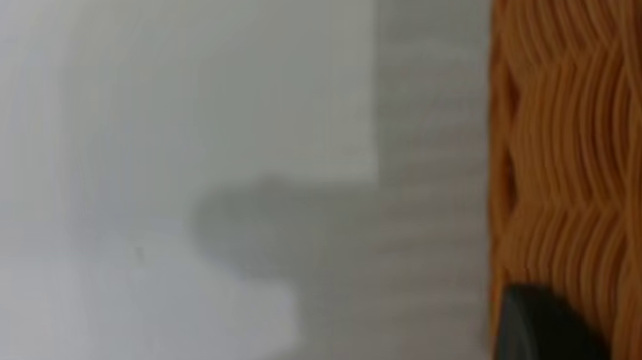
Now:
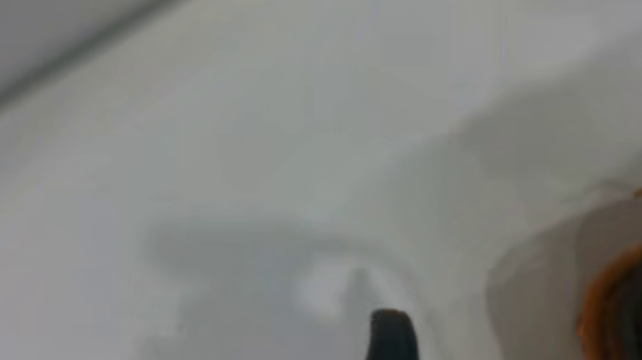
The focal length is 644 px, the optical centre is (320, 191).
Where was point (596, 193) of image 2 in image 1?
out of view
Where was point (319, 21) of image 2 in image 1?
out of view
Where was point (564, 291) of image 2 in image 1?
out of view
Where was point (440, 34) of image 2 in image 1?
out of view
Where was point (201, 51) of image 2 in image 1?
out of view
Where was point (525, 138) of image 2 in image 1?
out of view
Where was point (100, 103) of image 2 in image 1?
out of view
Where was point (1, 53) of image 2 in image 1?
out of view
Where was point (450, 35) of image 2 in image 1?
out of view
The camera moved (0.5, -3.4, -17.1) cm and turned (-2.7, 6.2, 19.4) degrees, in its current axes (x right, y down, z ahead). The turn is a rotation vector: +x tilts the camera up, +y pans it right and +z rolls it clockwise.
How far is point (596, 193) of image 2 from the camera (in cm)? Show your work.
In image 1: out of view, so can't triangulate
Depth by eye ≈ 42.1 cm
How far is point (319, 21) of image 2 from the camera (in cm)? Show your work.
In image 1: out of view, so can't triangulate
Depth by eye ≈ 42.9 cm
